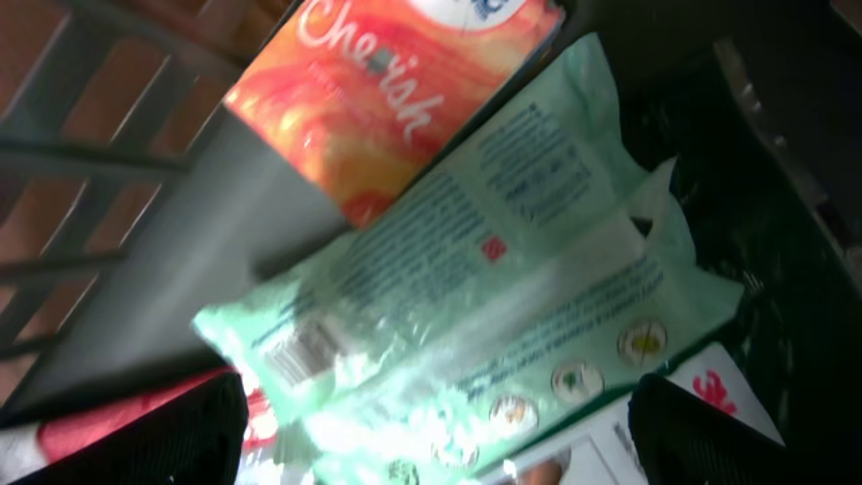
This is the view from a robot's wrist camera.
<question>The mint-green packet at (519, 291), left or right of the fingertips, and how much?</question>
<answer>Right: 1 inch</answer>
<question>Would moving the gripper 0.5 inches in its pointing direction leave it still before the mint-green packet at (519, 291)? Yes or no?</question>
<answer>Yes</answer>
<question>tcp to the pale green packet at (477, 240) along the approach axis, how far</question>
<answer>About 1 inch</answer>
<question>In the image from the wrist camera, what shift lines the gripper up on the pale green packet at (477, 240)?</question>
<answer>Right: 0 inches, then up: 1 inch</answer>
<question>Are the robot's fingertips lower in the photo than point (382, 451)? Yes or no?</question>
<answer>No</answer>
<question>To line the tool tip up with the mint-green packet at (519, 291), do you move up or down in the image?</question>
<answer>Up</answer>
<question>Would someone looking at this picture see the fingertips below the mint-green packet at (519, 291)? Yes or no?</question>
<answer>Yes</answer>
